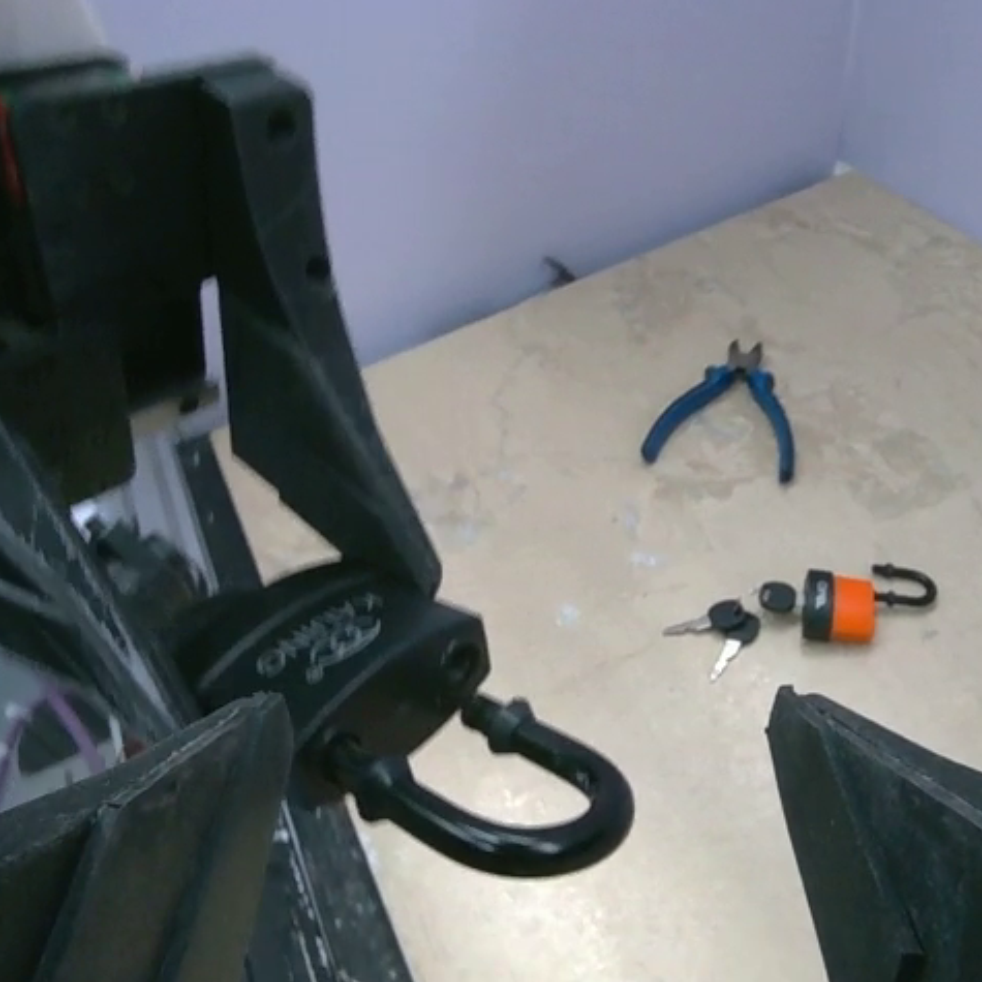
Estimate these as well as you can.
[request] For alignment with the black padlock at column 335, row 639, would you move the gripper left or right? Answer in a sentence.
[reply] In this image, the black padlock at column 335, row 639 sits on the gripper's left.
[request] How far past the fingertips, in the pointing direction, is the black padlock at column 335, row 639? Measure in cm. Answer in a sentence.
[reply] For the fingertips to be even with the black padlock at column 335, row 639, the arm must advance 2.5 centimetres.
